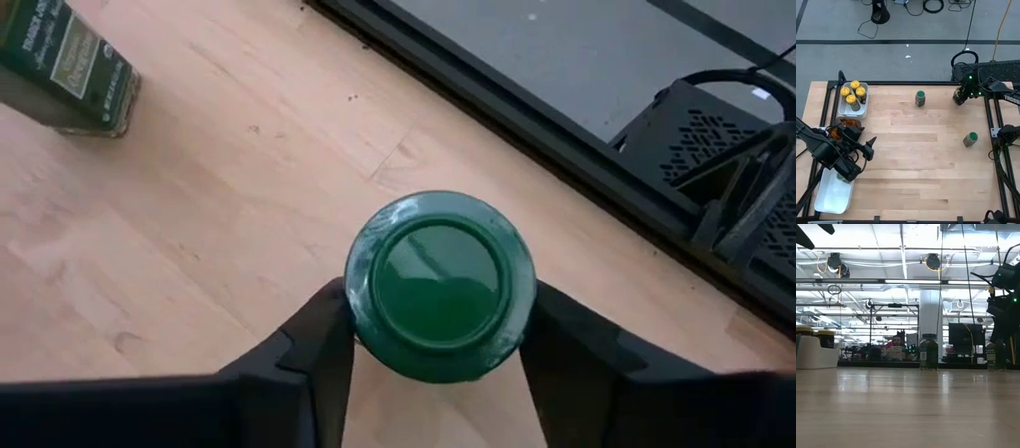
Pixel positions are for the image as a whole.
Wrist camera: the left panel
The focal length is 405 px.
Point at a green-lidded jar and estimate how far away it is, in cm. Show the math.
Location: (438, 285)
Edges: (440, 190), (440, 382)
Size in the image = 382 - 190 = 192 px
Actual size ~ 4.3 cm
Distance = focal length * actual size / size in the image = 405 * 4.3 / 192 = 9.1 cm
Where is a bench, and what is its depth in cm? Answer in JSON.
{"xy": [187, 213], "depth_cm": 20.7}
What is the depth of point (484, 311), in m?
0.087
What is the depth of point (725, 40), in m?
1.209
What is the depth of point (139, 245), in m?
0.203
